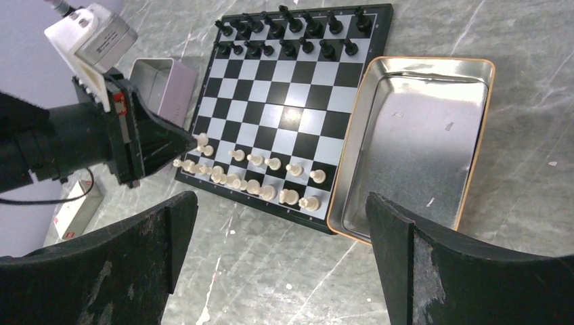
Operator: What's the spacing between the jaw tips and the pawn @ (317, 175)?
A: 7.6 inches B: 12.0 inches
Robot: A
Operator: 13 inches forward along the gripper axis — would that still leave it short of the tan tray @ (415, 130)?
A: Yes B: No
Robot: B
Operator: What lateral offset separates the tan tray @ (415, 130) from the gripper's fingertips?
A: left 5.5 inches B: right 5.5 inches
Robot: B
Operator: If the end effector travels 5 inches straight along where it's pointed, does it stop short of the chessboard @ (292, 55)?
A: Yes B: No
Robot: A
